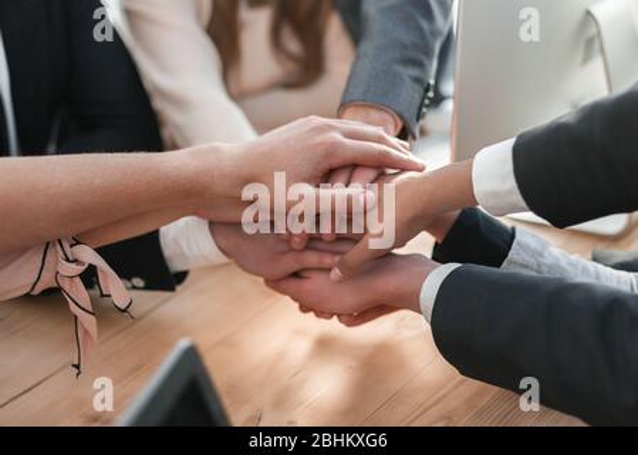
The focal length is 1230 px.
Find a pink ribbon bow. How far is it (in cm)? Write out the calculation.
Position in the image: (80, 295)
Edges: (77, 241), (78, 376)
Size in the image = √((78 - 77)² + (376 - 241)²) = 135 px
True size ≈ 13.3 cm
Distance from the camera = focal length · true size / size in the image = 1230 · 13.3 / 135 = 121.2 cm
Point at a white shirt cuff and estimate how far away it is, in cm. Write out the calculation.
Position in the image: (498, 179)
Edges: (490, 145), (503, 213)
Size in the image = √((503 - 490)² + (213 - 145)²) = 69 px
True size ≈ 6.2 cm
Distance from the camera = focal length · true size / size in the image = 1230 · 6.2 / 69 = 110.5 cm
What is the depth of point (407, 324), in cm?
128.8
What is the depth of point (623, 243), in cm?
142.3
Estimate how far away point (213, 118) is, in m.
1.38
